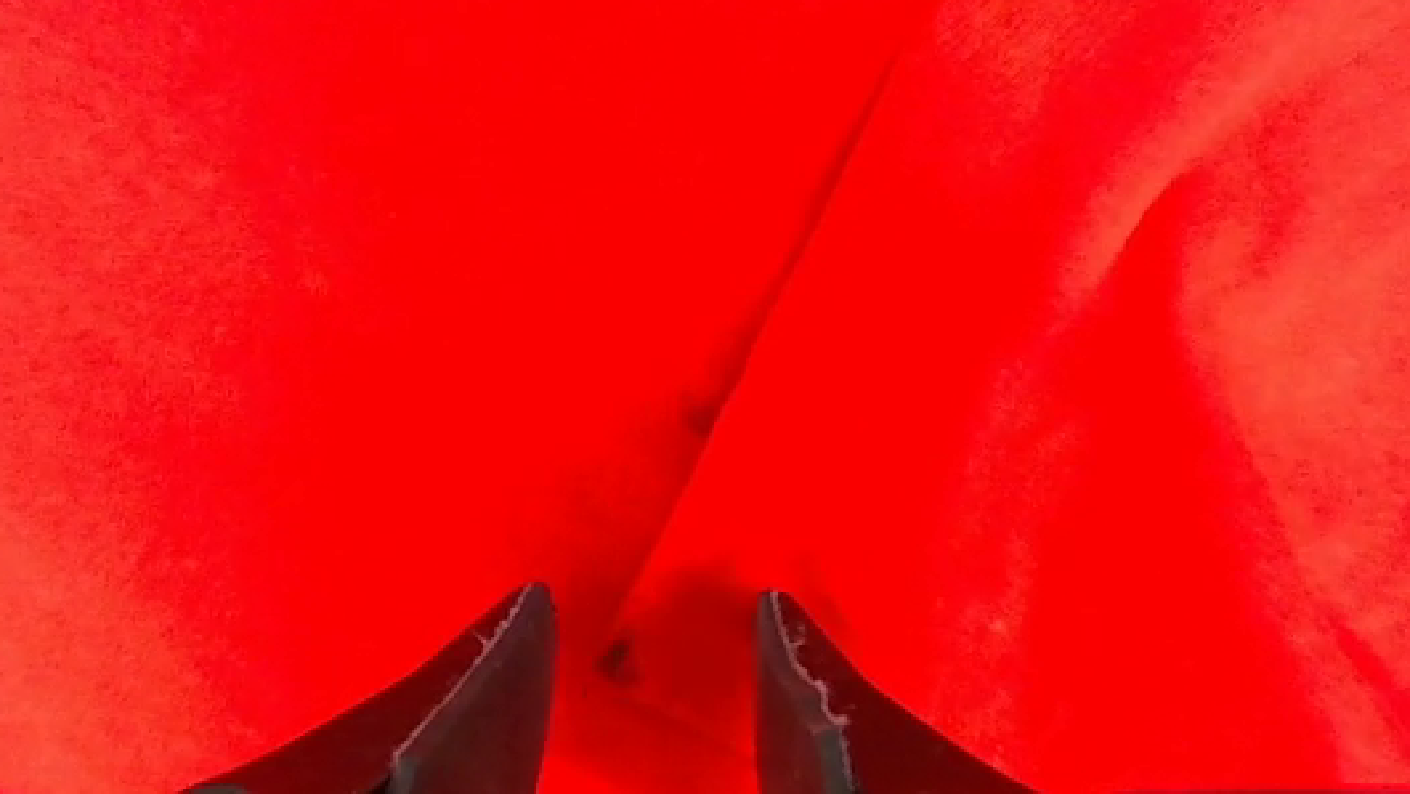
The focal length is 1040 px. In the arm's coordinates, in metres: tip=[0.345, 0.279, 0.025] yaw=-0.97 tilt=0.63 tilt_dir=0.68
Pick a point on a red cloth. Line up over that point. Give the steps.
Red cloth: at (1002, 253)
Going straight down, the gripper lands at: (653, 603)
Error right in the picture ≈ 0.046 m
Error up in the picture ≈ 0.052 m
Picture right, in the arm's axes = (cos(yaw), sin(yaw)) = (cos(-0.97), sin(-0.97)) = (0.565, -0.825)
Picture up, in the arm's axes = (-sin(yaw), cos(yaw)) = (0.825, 0.565)
Move = error right · picture right + error up · picture up = 0.046 · (0.565, -0.825) + 0.052 · (0.825, 0.565) = (0.069, -0.009) m
Goal = tip + move = (0.345, 0.279) + (0.069, -0.009) = (0.414, 0.270) m
Length of the move = √(0.069² + (-0.009)²) = 0.070 m
Lined up before the move (within 0.02 m)? 0.070 ≥ 0.02, so no
